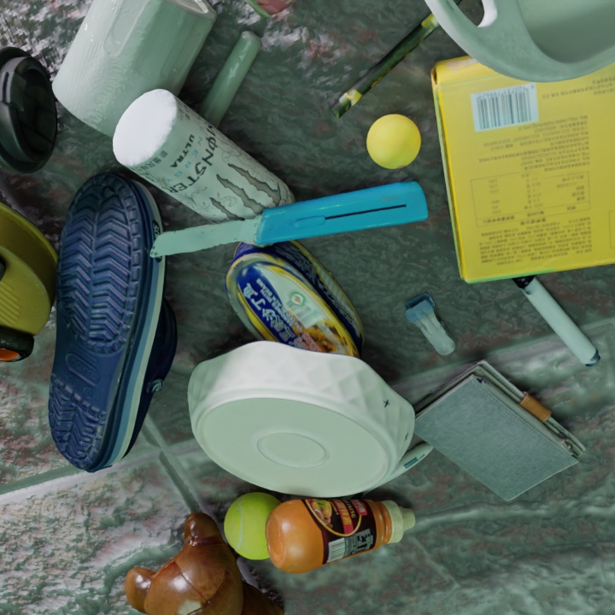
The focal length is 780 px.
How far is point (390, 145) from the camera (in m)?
0.568
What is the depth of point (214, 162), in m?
0.544
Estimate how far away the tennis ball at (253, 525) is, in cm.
78.0
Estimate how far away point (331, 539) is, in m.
0.713
